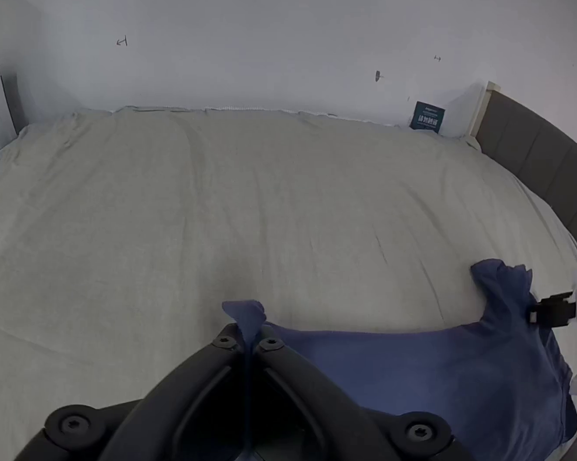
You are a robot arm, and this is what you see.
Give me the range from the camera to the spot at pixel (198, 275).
Roughly 0.279 metres.
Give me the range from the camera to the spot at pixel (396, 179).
Roughly 0.536 metres.
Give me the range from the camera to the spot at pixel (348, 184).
Roughly 0.480 metres.
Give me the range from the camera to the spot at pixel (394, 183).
Roughly 0.521 metres.
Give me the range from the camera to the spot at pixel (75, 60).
Roughly 0.563 metres.
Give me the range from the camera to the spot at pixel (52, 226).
Roughly 0.275 metres.
